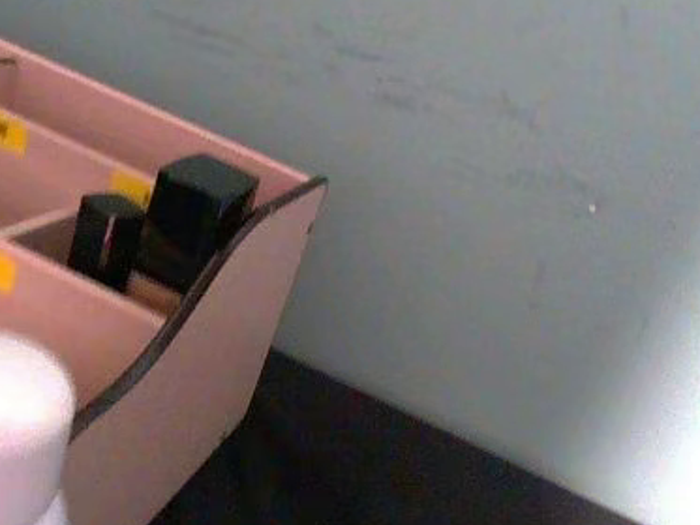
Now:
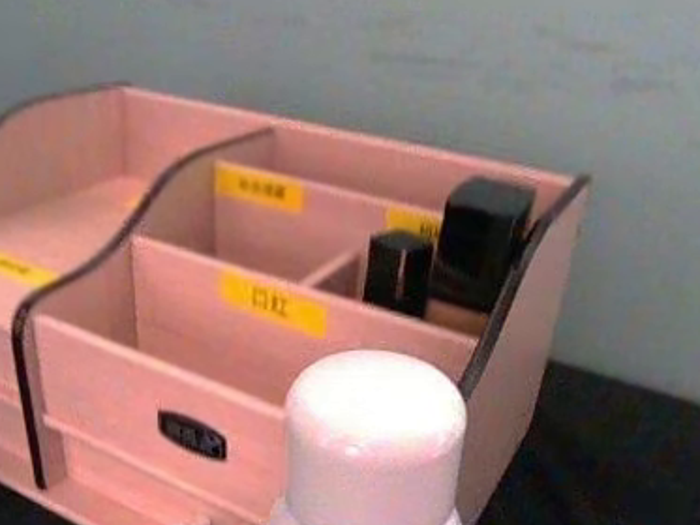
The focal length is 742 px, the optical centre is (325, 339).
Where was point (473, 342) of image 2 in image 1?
[160, 326]
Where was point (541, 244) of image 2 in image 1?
[250, 235]
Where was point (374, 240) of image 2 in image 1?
[86, 200]
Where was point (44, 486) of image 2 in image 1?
out of view
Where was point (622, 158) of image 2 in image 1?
[374, 169]
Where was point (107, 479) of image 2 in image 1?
out of view
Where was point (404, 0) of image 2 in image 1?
out of view
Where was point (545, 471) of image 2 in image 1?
[247, 463]
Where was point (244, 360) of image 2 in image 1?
out of view
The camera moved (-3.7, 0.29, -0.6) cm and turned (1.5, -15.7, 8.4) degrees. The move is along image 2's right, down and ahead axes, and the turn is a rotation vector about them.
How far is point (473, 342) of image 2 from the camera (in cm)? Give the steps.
In image 1: (160, 326)
Lens distortion: small
Corrected for the turn = (160, 326) rotated by (-1.5, 15.7, -8.4) degrees = (367, 355)
Shift in x = 367 - 473 = -106 px
Pixels from centre = 367 - 325 = 42 px
Depth = (focal length × move right - pixels from centre × move ahead) / shift = (742 × (-3.7) - 42 × (-0.6)) / (-106) = (-2745.4 - (-25.2)) / (-106) = -2720.2 / (-106) = 25.7 cm
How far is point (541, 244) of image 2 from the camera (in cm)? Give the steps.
In image 1: (250, 235)
Lens distortion: small
Corrected for the turn = (250, 235) rotated by (-1.5, 15.7, -8.4) degrees = (441, 251)
Shift in x = 441 - 541 = -100 px
Pixels from centre = 441 - 325 = 116 px
Depth = (focal length × move right - pixels from centre × move ahead) / shift = (742 × (-3.7) - 116 × (-0.6)) / (-100) = (-2745.4 - (-69.6)) / (-100) = -2675.8 / (-100) = 26.8 cm
